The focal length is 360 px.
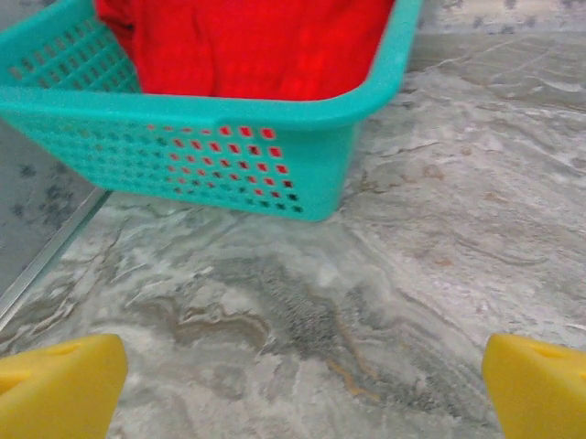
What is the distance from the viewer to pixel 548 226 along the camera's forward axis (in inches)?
8.20

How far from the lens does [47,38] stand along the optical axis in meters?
0.248

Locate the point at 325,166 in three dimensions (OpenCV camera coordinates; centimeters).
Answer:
(1.3, -2.6, 17.3)

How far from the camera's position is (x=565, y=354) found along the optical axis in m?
0.076

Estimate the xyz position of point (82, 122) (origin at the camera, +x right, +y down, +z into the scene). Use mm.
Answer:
(-113, -52, 188)

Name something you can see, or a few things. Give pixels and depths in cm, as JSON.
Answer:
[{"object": "teal basket", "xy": [229, 137], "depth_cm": 16.5}, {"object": "red t-shirt", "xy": [256, 46], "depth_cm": 28.0}]

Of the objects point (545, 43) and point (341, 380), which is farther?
point (545, 43)

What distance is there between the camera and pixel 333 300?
195 mm

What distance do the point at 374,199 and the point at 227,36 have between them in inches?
7.19

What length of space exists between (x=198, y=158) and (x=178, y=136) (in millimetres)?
18

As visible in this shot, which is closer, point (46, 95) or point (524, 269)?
point (46, 95)

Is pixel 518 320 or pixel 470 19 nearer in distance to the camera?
pixel 518 320

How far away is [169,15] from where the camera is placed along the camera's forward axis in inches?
11.99

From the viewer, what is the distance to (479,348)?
0.169 m

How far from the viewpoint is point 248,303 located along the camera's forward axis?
0.659 ft

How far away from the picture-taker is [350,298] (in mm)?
195

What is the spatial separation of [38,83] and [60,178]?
0.336ft
